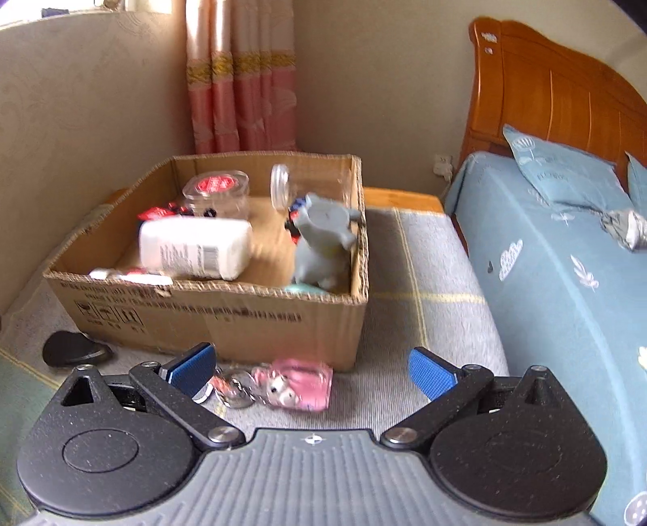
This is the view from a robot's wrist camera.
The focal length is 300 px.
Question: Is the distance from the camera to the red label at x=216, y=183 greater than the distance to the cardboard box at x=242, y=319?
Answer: Yes.

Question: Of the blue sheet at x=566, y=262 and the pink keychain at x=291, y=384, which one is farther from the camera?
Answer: The blue sheet is further.

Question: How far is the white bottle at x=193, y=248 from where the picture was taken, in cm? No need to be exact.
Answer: Somewhere near 22 cm.

